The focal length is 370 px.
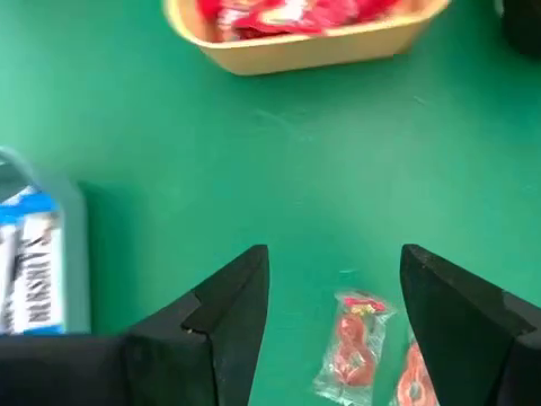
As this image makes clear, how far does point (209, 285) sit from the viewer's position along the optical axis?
79mm

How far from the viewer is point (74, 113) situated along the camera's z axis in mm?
270

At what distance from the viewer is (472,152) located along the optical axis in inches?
8.91

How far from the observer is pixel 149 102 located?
26.3 cm

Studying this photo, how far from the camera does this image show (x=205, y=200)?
25.0 cm

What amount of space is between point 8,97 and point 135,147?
4.16 inches

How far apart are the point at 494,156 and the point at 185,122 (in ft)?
0.680

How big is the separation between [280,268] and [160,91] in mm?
148

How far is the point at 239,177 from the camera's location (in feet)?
0.814

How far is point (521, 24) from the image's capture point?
0.196 m

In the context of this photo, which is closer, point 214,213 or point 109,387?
point 109,387

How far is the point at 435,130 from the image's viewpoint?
23.1 centimetres

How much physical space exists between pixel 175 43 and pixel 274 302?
0.633 ft

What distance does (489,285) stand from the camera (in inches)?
2.80

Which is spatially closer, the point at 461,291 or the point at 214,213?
the point at 461,291

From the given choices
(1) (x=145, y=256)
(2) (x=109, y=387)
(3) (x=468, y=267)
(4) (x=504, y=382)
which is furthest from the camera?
(1) (x=145, y=256)

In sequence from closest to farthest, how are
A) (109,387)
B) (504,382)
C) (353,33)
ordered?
(109,387) → (504,382) → (353,33)

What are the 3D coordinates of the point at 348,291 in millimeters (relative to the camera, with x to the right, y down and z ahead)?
(50, 56, 230)

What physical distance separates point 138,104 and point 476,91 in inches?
9.09

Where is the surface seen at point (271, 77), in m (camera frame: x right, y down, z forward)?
(0.001, -0.086, 0.251)

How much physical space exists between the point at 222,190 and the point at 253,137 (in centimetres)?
4.1

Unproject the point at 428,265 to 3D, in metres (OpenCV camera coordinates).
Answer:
(0.038, 0.015, 0.085)
